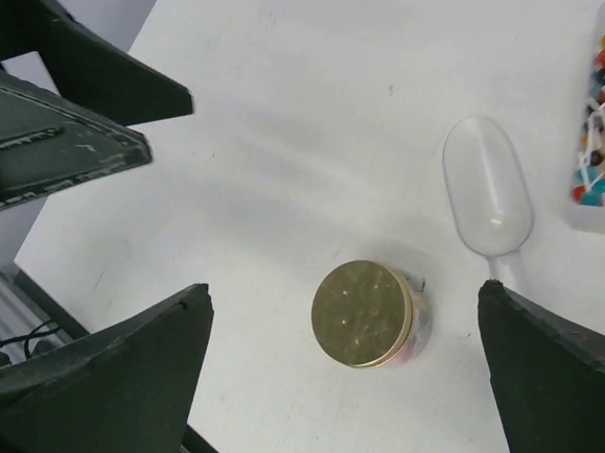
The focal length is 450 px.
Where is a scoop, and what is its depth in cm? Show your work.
Location: (486, 189)
Edge pixels: (452, 212), (527, 193)
Apparent size = √((527 − 452)² + (212 − 193)²) = 77 px
Physical size ≈ 6.5 cm
Distance = focal length × physical size ÷ apparent size = 450 × 6.5 ÷ 77 = 38.0 cm
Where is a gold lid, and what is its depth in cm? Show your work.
Location: (361, 314)
Edge pixels: (362, 261), (362, 367)
Apparent size = 367 − 261 = 106 px
Physical size ≈ 8.1 cm
Distance = focal length × physical size ÷ apparent size = 450 × 8.1 ÷ 106 = 34.4 cm
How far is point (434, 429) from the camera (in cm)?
36.3
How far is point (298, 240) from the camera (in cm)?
47.3
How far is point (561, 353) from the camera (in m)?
0.090
